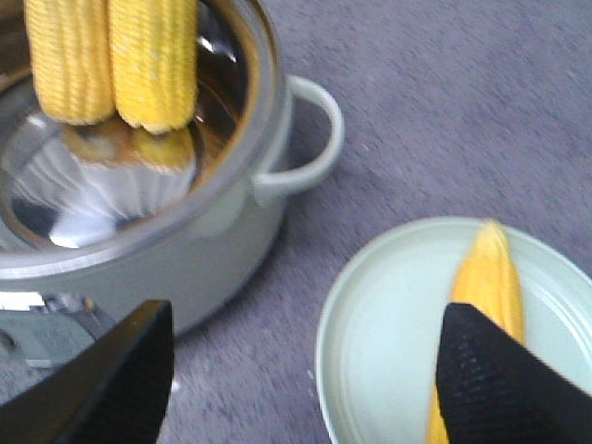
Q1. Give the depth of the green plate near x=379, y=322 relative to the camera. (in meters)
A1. 0.367 meters

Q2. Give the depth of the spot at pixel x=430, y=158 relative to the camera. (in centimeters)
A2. 44.5 centimeters

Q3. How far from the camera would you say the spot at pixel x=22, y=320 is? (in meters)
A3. 0.267 meters

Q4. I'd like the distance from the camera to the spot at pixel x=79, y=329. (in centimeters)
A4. 28.0 centimeters

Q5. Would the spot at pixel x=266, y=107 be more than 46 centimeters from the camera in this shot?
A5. no

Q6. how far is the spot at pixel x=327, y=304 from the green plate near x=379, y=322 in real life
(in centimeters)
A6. 4.0 centimeters

